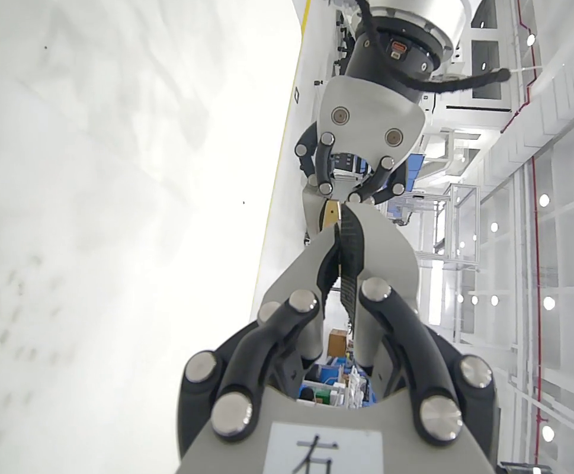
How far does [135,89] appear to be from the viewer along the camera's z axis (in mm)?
253

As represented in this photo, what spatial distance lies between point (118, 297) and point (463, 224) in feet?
13.048

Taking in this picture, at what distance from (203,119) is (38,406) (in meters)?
0.302

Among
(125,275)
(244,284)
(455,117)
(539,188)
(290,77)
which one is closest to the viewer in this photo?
(125,275)

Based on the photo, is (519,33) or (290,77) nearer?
(290,77)

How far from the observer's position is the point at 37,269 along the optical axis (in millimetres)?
202

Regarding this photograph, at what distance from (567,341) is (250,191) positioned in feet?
18.956

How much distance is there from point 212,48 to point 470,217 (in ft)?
12.583

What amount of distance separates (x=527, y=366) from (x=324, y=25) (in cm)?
641.1

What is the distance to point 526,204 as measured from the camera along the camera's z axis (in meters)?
4.818

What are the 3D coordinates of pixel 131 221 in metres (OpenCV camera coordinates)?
(-0.139, -0.014, 0.269)

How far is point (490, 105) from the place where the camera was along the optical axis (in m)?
5.425

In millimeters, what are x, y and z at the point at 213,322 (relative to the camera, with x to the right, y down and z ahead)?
(-100, 119, 412)

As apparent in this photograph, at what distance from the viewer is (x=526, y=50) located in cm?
469.2

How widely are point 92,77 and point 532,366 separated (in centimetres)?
655.8

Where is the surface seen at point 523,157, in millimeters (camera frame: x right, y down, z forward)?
(4575, -1525, 4726)

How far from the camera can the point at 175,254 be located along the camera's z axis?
1.076ft

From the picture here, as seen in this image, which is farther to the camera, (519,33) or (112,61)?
(519,33)

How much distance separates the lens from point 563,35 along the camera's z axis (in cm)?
355.5

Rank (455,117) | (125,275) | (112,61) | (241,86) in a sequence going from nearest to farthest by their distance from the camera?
(112,61), (125,275), (241,86), (455,117)

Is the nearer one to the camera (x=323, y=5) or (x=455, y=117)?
(x=323, y=5)

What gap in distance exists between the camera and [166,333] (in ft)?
1.075

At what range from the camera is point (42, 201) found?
20.0 cm
